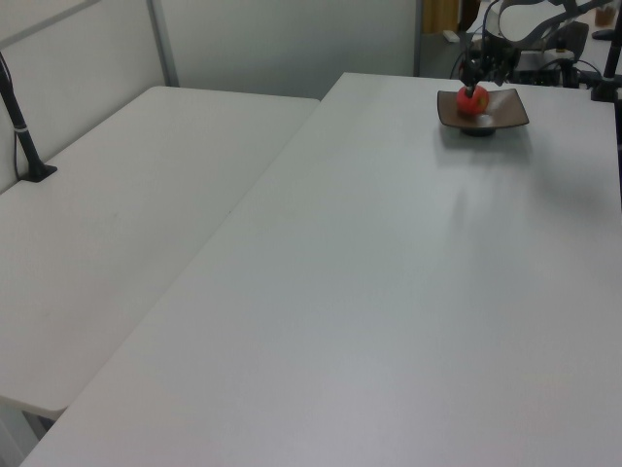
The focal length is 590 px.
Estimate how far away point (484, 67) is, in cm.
133.4
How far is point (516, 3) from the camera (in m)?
1.090
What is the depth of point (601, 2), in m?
0.984
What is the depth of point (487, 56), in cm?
130.9
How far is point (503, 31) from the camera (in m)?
1.124
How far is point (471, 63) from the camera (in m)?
1.316
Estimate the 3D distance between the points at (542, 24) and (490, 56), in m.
0.236
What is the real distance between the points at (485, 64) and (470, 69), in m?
0.036
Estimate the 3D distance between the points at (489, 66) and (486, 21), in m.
0.108
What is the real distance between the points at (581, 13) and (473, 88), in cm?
37.0
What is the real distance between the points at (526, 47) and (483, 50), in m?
0.192
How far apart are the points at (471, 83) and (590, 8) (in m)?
0.376
